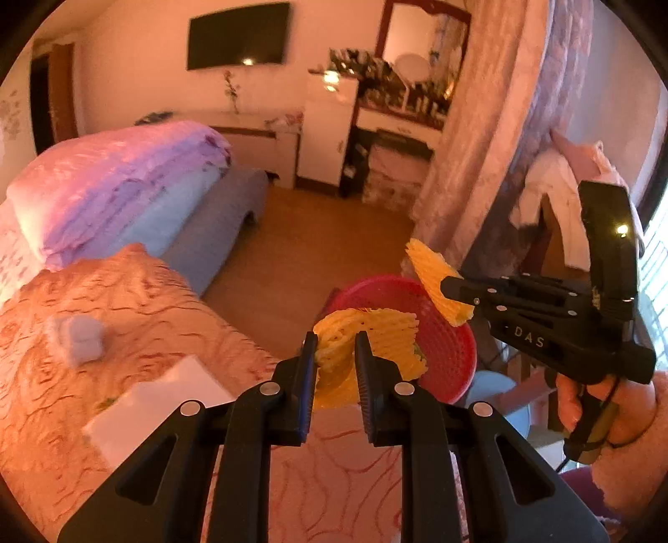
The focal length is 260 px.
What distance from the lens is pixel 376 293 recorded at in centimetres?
37.9

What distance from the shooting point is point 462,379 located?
0.28 metres

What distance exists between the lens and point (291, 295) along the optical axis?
1.03m

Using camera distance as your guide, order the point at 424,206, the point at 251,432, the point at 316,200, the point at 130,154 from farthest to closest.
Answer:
the point at 316,200
the point at 424,206
the point at 130,154
the point at 251,432

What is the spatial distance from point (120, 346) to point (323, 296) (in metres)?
0.88

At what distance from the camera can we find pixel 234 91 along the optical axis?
137.1 cm

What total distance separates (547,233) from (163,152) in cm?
126.9

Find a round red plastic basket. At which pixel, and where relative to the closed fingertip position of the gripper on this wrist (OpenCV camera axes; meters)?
(451, 355), offset (0.174, 0.079, 0.209)

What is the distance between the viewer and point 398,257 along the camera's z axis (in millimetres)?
1273

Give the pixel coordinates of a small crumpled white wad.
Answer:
(79,338)

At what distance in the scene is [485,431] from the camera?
52mm

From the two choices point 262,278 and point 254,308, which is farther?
point 262,278

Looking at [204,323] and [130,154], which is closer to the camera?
[204,323]

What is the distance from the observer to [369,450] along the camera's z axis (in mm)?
169

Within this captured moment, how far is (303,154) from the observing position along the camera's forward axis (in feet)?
4.70

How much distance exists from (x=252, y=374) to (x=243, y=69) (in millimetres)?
2156

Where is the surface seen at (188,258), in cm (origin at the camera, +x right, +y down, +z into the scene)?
(-49.8, -6.7, 78.0)

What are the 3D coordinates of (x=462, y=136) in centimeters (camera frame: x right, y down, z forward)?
(42.7, -46.7, 68.0)

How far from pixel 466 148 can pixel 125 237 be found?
103.7 cm
